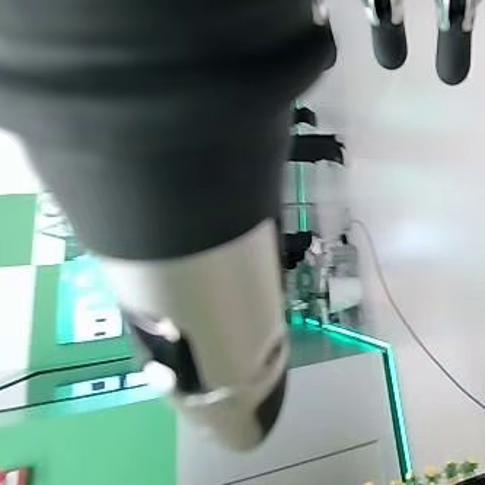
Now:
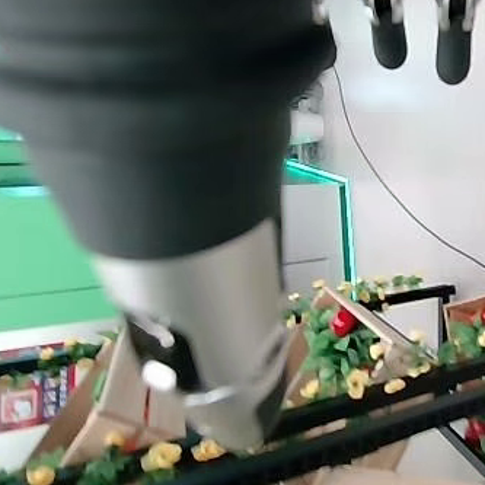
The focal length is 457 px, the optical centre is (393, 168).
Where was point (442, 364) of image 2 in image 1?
out of view
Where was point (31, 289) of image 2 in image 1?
out of view
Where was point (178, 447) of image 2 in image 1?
out of view
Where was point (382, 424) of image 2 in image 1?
out of view
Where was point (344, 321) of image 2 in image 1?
out of view
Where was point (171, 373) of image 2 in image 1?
on the gripper
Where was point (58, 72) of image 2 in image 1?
on the gripper
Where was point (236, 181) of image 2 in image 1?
on the gripper
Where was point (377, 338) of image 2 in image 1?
out of view
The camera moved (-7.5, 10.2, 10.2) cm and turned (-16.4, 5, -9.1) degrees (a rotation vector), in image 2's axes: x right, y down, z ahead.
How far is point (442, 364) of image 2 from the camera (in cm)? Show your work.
Match in image 1: out of view, so can't triangulate
Estimated depth ≈ 85.0 cm
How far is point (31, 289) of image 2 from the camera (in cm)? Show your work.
Match in image 1: out of view, so can't triangulate
Estimated depth ≈ 162.9 cm
